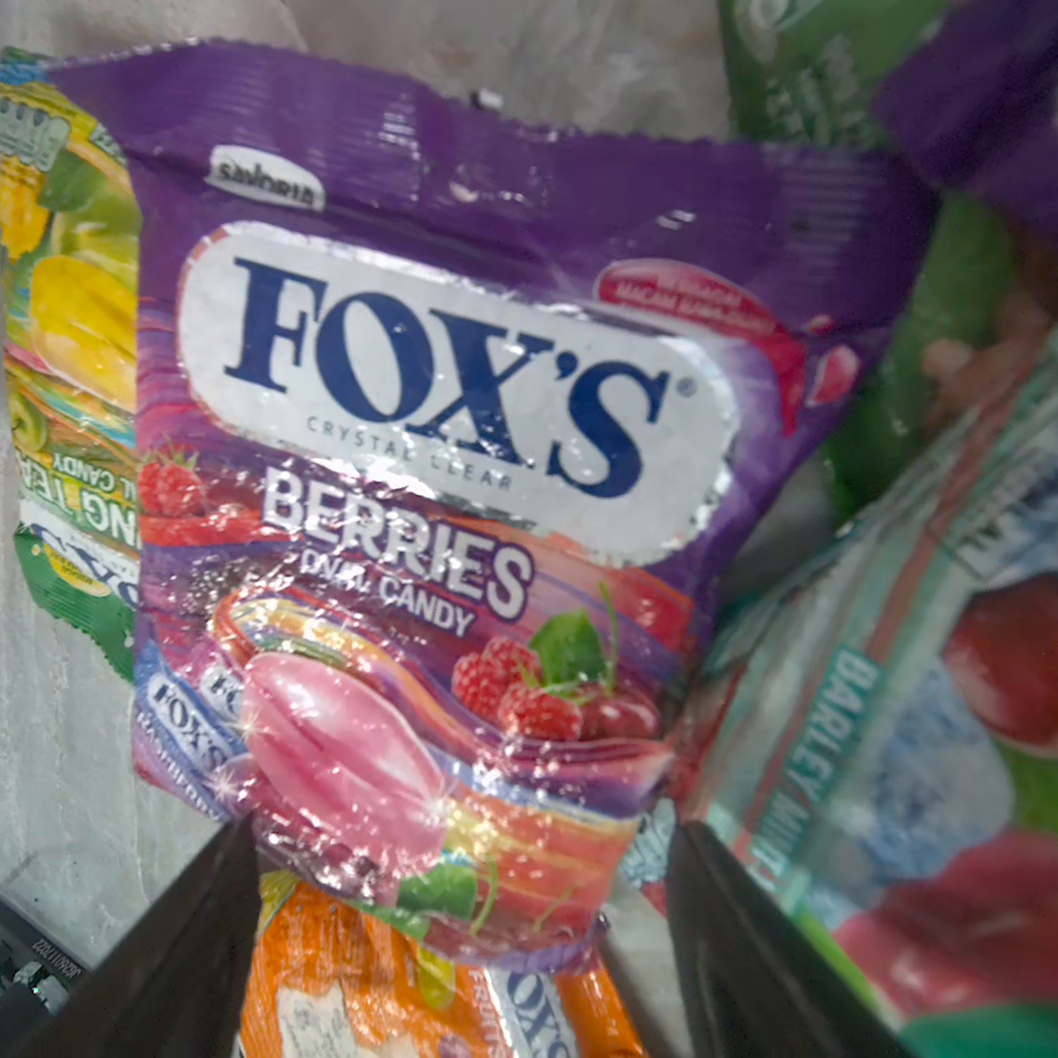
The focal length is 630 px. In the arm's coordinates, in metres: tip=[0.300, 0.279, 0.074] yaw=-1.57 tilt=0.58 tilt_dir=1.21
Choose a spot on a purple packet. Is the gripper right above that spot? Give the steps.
Purple packet: at (448, 402)
Spot straight below the gripper: (521, 769)
Offset right in the image ≈ -0.016 m
Offset up in the image ≈ 0.060 m
Image right, in the arm's axes = (cos(yaw), sin(yaw)) = (cos(-1.57), sin(-1.57)) = (0.001, -1.000)
Image up, in the arm's axes = (-sin(yaw), cos(yaw)) = (1.000, 0.001)
Move = offset right × image right + offset up × image up = -0.016 × (0.001, -1.000) + 0.060 × (1.000, 0.001) = (0.060, 0.016) m
Goal = tip + move = (0.300, 0.279) + (0.060, 0.016) = (0.360, 0.295) m
Distance to move = √(0.060² + 0.016²) = 0.062 m
Lined up (within 0.02 m)? 0.062 ≥ 0.02, so no
